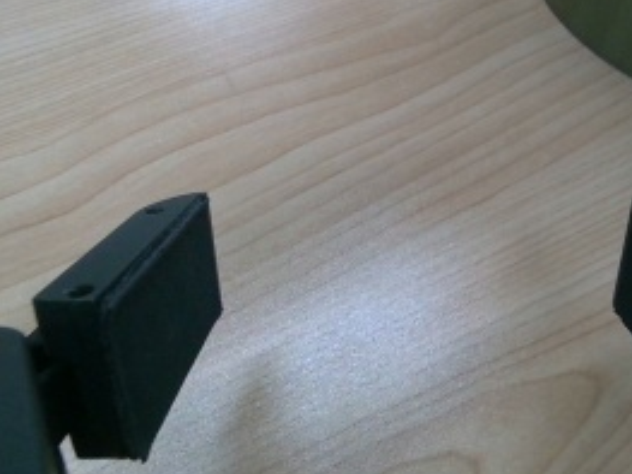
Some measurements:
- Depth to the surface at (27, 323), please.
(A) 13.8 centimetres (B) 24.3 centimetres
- A
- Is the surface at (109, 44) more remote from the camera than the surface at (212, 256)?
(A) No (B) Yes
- B
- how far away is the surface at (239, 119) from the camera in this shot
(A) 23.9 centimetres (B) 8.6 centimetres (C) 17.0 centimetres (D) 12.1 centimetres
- C
